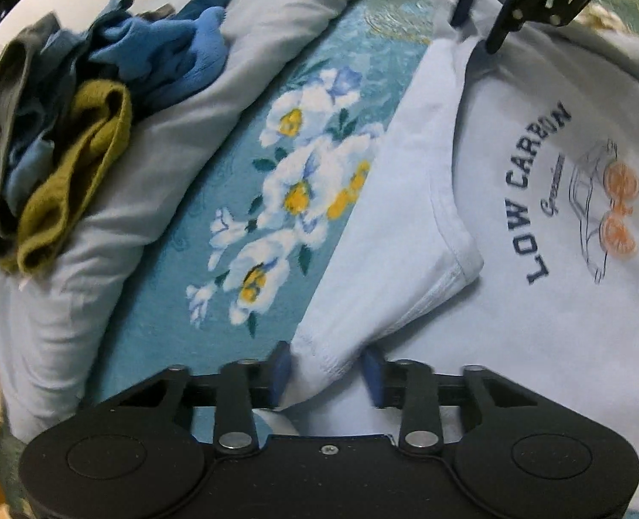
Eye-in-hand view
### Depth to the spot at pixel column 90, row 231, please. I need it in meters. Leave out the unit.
0.20

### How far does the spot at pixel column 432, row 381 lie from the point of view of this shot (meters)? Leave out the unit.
0.09

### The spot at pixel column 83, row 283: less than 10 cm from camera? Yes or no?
no

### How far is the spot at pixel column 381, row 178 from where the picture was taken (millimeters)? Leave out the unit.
170

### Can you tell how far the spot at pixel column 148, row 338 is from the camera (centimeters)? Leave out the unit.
22

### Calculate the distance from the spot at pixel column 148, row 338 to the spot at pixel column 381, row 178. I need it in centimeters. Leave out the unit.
21

